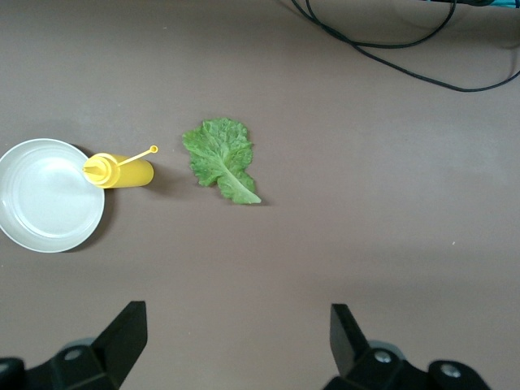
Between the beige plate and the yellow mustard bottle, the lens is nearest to the yellow mustard bottle.
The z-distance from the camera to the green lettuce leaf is 538 mm.
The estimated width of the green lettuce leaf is 109 mm.
